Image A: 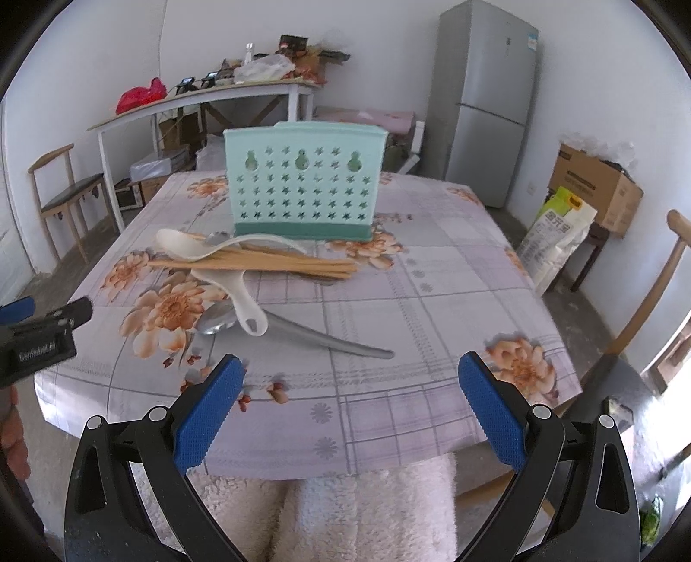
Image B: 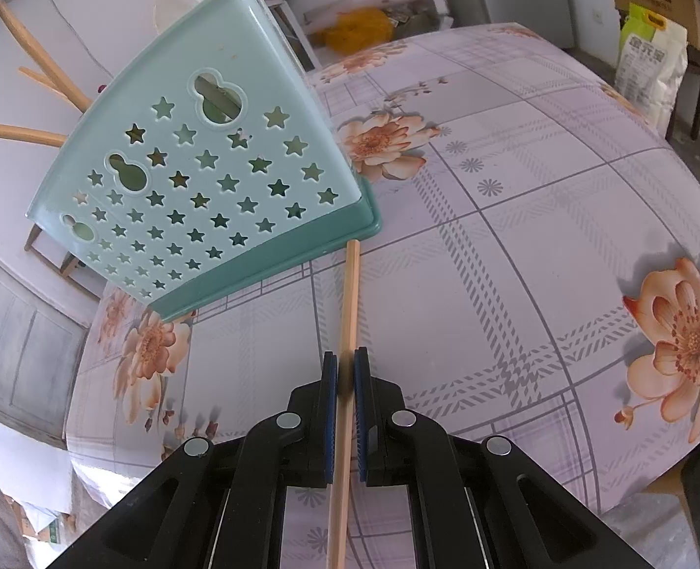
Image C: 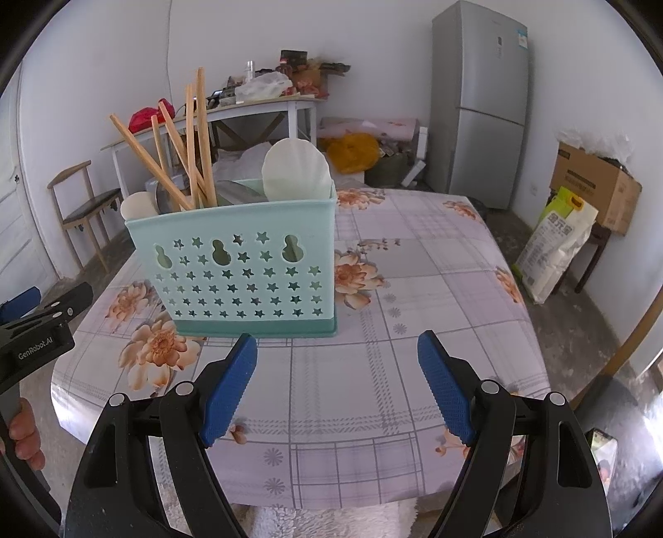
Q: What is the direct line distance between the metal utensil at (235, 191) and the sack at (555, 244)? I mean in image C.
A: ~116.3 centimeters
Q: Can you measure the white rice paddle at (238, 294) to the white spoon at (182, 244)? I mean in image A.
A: ~12.6 centimeters
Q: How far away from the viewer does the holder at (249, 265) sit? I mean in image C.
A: ~19.0 centimeters
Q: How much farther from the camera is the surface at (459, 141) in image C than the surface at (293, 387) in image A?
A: 120.8 centimeters
